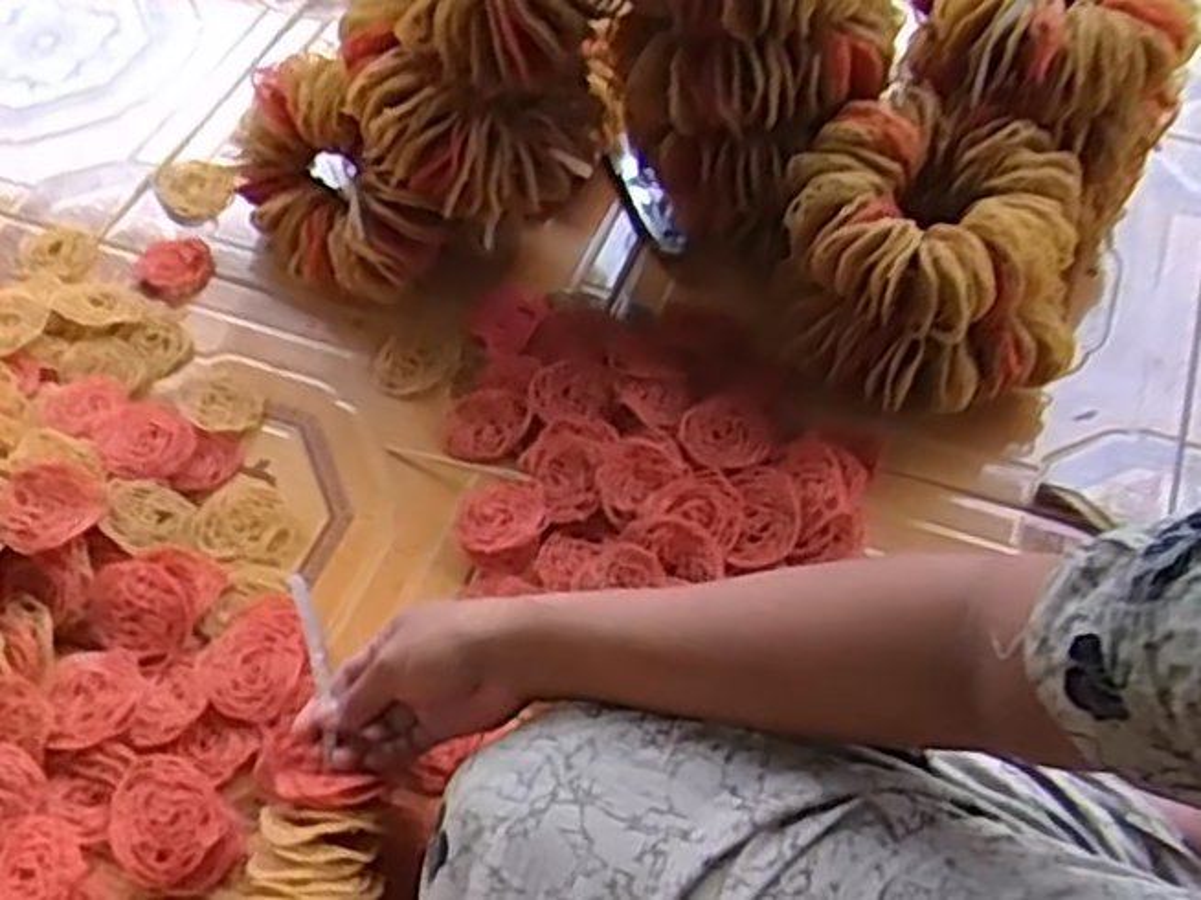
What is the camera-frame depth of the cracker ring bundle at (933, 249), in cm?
80.2
